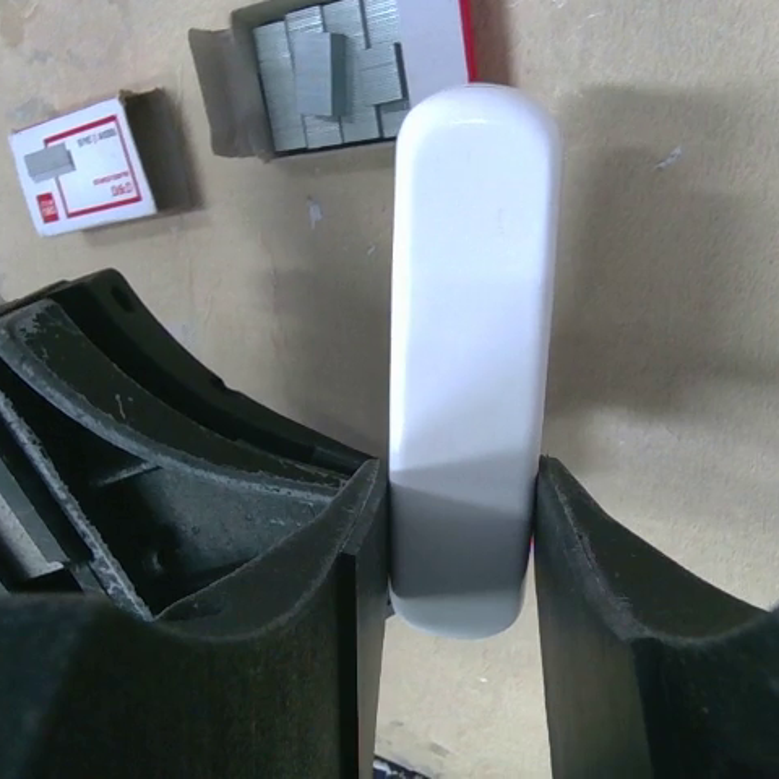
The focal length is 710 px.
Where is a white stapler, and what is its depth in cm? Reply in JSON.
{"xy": [476, 310], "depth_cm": 12.1}
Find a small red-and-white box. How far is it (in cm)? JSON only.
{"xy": [85, 163], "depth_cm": 23.3}
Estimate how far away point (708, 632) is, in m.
0.066
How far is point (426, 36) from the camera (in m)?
0.163
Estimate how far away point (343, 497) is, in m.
0.118
